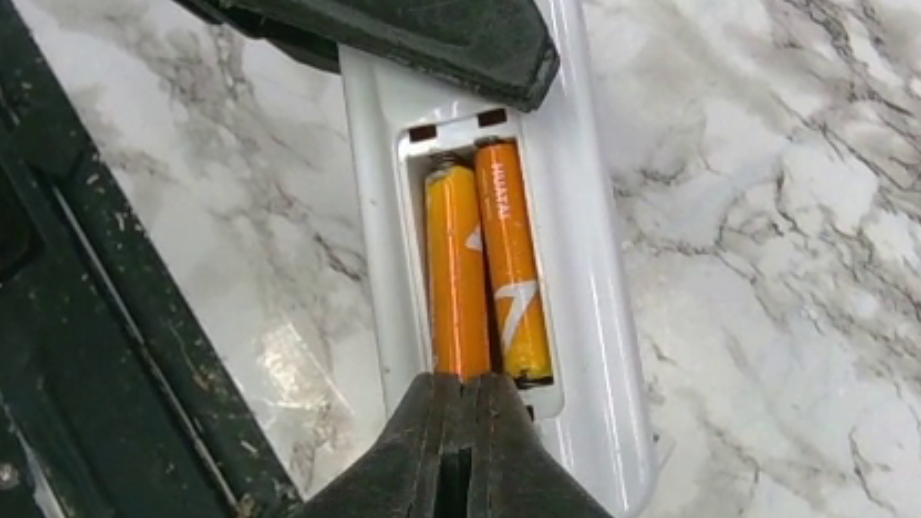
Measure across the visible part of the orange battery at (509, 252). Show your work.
Actual size ≈ 4.4 cm
Edges: (493, 143), (530, 384)
Size in pixels = √((530 − 493)² + (384 − 143)²) = 244 px
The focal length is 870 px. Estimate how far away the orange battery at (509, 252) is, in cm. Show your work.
Depth = focal length × actual size ÷ size in pixels = 870 × 4.4 ÷ 244 = 15.7 cm
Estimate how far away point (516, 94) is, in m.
0.15
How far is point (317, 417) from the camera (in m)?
0.37
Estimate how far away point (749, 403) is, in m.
0.35
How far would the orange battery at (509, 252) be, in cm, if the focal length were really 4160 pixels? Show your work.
Depth = focal length × actual size ÷ size in pixels = 4160 × 4.4 ÷ 244 = 75.0 cm
